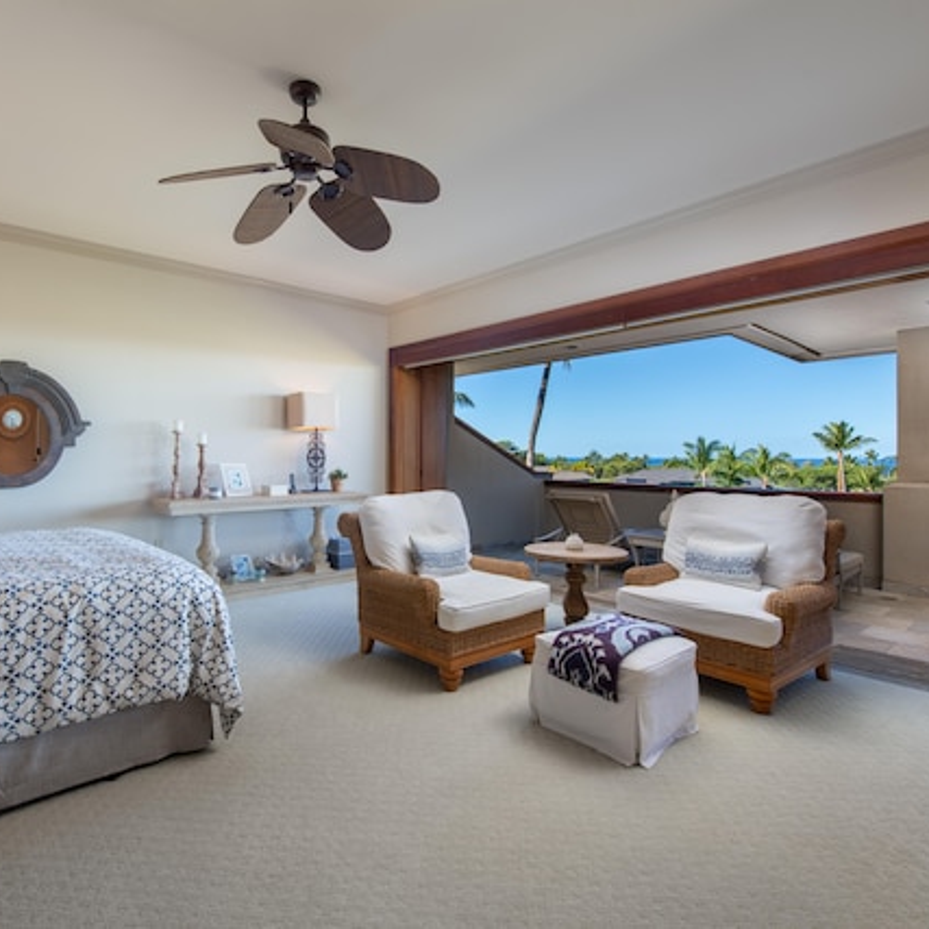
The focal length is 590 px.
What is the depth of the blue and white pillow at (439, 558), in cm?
351.2
